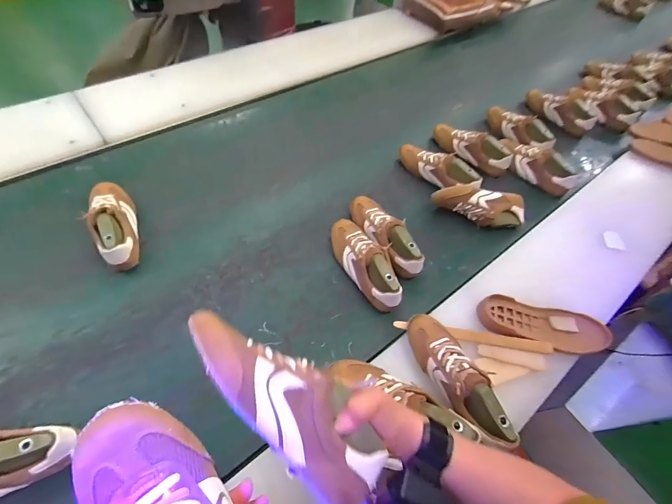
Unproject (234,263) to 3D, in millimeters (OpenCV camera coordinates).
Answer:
(-234, 27, 796)

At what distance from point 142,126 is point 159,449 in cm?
94.3

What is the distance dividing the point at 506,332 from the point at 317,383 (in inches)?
20.12

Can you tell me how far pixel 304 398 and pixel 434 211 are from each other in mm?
730

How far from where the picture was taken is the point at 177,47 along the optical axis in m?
1.836

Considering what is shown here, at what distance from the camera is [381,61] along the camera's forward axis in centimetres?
111.3

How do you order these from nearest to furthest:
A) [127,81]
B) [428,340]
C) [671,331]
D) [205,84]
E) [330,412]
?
1. [330,412]
2. [428,340]
3. [671,331]
4. [127,81]
5. [205,84]

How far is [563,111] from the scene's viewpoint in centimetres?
123.7

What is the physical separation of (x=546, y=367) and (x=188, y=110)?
1120 millimetres

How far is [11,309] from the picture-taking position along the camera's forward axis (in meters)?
0.660

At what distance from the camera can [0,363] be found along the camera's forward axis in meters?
0.620

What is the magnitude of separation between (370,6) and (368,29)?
57.0cm

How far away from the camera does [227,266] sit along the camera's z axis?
0.791 metres

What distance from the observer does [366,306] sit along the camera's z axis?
77.8 cm

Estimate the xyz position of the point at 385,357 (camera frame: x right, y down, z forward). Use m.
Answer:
(0.095, 0.204, 0.667)

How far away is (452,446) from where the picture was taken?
0.380m

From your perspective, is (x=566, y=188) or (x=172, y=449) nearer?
(x=172, y=449)

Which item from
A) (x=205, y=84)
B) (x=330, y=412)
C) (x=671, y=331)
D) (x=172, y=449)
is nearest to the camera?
(x=172, y=449)

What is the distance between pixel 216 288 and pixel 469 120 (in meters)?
1.014

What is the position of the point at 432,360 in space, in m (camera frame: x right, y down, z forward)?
(0.170, 0.191, 0.608)

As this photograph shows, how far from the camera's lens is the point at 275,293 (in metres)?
0.754

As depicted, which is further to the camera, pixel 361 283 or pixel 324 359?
pixel 361 283

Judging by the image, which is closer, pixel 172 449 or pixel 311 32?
pixel 172 449
